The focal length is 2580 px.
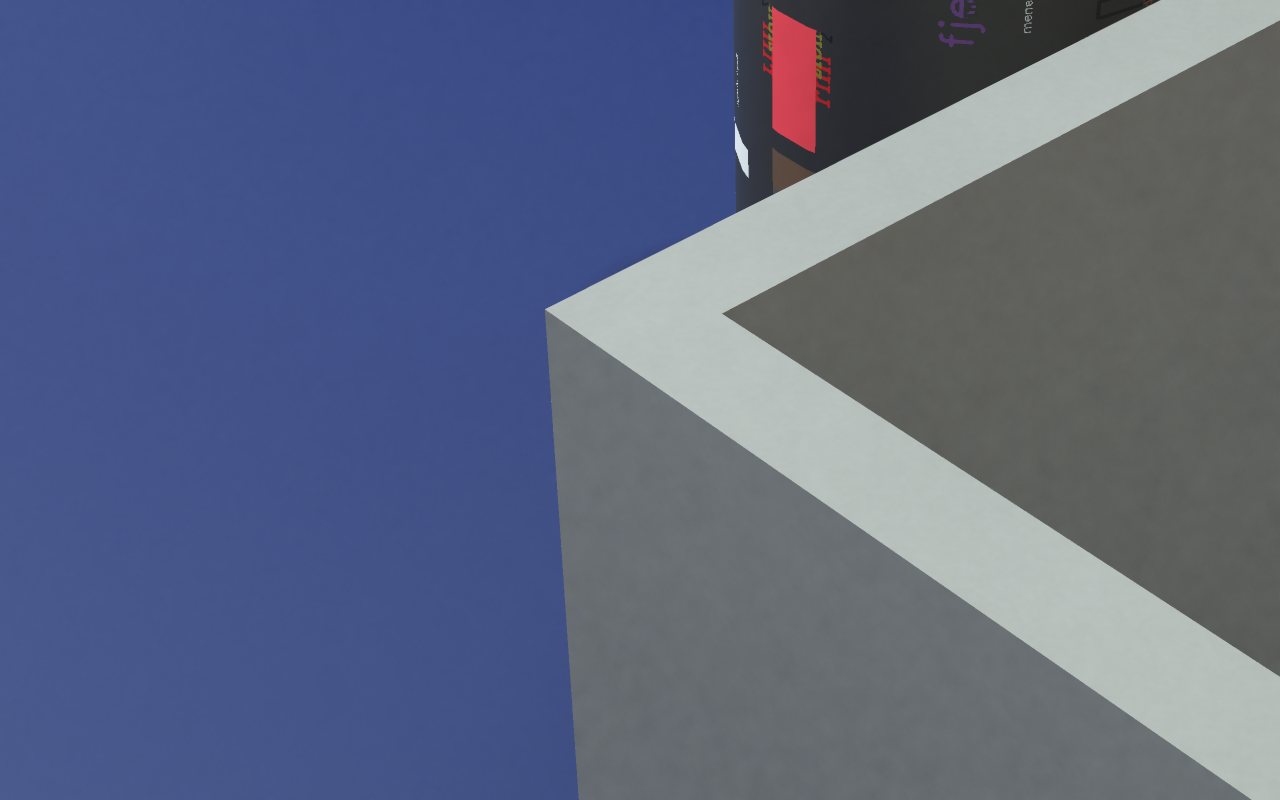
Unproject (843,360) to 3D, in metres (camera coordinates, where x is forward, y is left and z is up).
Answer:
(0.239, -0.019, 0.004)

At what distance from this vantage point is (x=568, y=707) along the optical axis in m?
0.357

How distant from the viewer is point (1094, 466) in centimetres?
27.7

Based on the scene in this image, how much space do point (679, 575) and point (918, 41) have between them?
0.100 metres

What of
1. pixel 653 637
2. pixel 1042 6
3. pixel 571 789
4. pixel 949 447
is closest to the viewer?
pixel 653 637

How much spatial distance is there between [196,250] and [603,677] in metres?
0.222

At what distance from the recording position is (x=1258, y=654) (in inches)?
12.81

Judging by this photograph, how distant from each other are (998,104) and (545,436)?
6.55 inches

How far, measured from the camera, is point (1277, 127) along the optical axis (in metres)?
0.270

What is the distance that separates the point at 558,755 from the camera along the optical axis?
34.9 centimetres

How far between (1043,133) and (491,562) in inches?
6.18

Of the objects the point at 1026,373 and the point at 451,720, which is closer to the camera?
the point at 1026,373

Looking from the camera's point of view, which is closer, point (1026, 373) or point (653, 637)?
point (653, 637)

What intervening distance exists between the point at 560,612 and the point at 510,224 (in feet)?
0.334

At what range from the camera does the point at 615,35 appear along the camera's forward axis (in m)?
0.504

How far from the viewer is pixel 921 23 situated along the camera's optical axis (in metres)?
0.301

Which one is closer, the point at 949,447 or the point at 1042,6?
the point at 949,447

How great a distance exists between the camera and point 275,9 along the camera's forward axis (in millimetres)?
517

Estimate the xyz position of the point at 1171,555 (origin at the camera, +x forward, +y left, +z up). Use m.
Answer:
(0.298, -0.061, -0.018)

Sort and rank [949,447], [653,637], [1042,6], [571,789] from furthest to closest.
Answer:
1. [571,789]
2. [1042,6]
3. [949,447]
4. [653,637]

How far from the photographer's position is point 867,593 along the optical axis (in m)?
0.204

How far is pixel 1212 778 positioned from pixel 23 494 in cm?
25.7

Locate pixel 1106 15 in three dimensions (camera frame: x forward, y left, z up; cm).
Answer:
(30.2, -5.5, 4.5)
